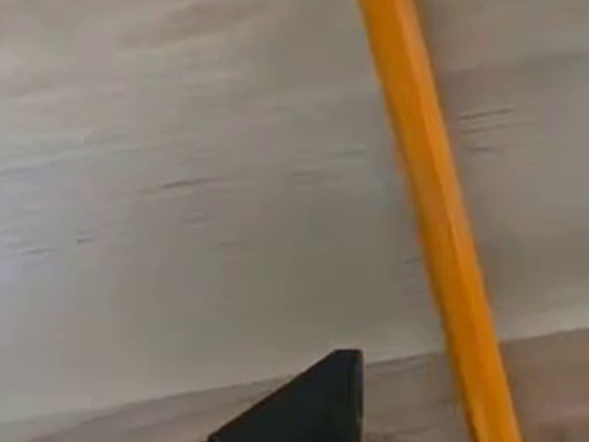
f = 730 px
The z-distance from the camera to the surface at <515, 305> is 11.4 cm.
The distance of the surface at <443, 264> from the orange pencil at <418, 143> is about 1.9 cm.
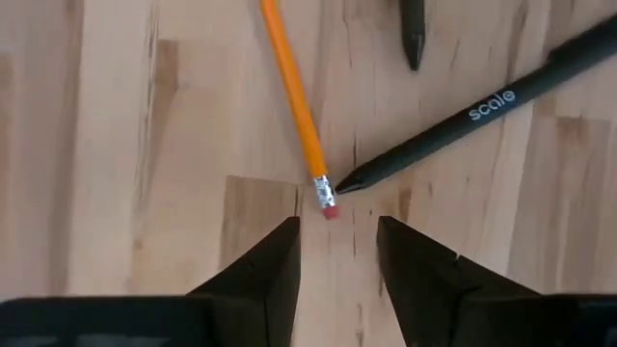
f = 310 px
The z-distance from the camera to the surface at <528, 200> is 12.9 cm.
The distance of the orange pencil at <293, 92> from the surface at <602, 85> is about 12.4 cm.
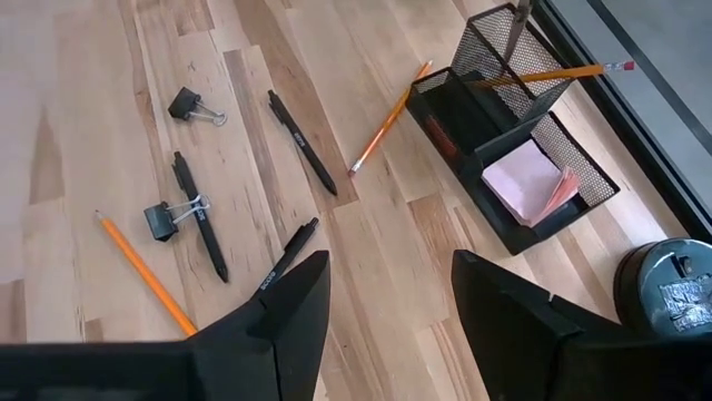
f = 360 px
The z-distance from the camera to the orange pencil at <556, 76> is 31.0 cm.
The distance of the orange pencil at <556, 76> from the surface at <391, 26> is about 22.7 cm.
